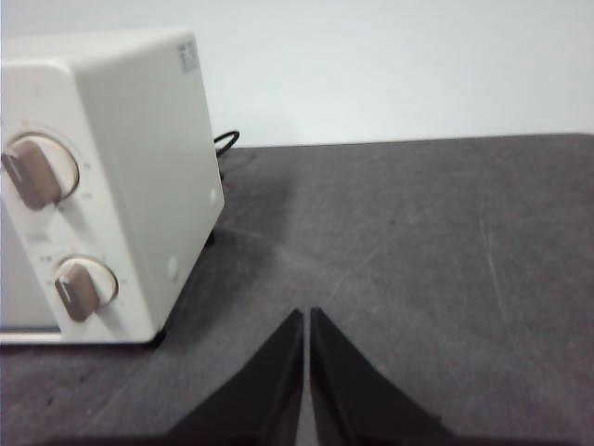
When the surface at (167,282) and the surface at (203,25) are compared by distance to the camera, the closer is the surface at (167,282).
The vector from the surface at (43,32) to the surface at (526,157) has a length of 75.7 cm.
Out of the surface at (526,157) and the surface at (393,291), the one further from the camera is the surface at (526,157).
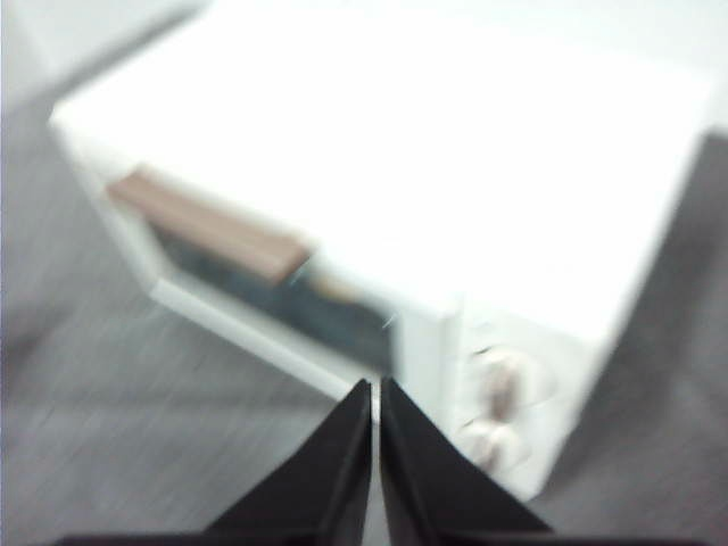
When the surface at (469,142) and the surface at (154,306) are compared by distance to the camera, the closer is the surface at (469,142).
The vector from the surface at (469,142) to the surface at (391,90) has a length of 7.4 cm.
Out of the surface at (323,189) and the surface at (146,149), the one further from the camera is the surface at (146,149).
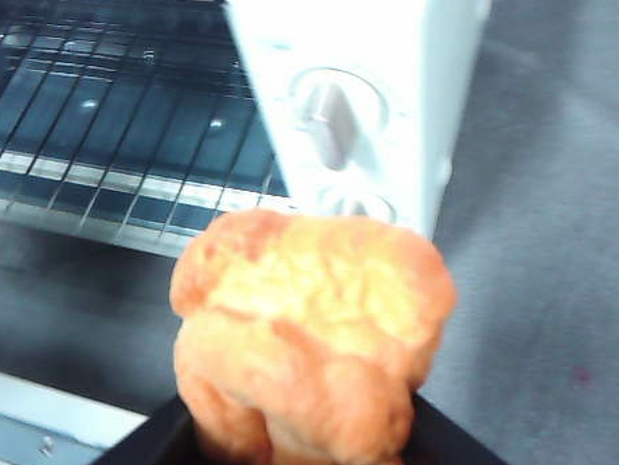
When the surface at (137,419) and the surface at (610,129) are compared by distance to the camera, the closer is the surface at (137,419).
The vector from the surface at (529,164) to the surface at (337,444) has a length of 33.5 cm.
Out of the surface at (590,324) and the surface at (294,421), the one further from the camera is the surface at (590,324).
